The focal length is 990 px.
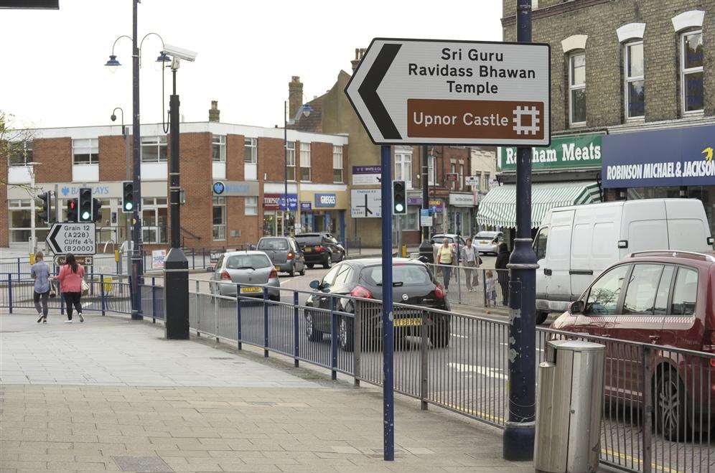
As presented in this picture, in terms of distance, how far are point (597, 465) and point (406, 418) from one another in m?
3.24

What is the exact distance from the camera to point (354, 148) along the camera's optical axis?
248ft

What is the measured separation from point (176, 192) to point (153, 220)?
1778 inches

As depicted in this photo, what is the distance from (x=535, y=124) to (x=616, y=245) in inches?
472

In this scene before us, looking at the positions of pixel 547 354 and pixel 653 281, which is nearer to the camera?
pixel 547 354

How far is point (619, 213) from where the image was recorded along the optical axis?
61.2 feet

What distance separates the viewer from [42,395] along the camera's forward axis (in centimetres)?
1084

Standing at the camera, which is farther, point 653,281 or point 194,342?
point 194,342

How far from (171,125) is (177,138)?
0.34 meters

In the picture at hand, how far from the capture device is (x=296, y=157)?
230 feet

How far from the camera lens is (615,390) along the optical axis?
736 centimetres

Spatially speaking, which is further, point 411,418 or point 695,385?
point 411,418

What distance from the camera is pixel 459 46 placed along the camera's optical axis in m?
7.22

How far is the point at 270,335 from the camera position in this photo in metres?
15.5

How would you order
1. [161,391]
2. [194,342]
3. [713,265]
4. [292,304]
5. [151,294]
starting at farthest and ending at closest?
[151,294] > [194,342] > [292,304] > [161,391] > [713,265]

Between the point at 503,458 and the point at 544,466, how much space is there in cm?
86

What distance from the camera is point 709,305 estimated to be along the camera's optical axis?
8797 millimetres

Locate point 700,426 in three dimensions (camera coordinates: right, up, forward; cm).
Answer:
(238, -132, 686)

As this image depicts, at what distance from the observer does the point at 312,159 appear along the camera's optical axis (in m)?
71.8

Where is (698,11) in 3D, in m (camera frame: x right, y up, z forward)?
(8.31, 5.50, 24.12)

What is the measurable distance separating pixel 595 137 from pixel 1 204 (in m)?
49.9

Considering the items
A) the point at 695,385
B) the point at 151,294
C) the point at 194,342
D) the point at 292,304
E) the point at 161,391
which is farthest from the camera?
the point at 151,294

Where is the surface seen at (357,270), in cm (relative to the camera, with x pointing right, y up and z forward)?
(-1, -58, 1697)
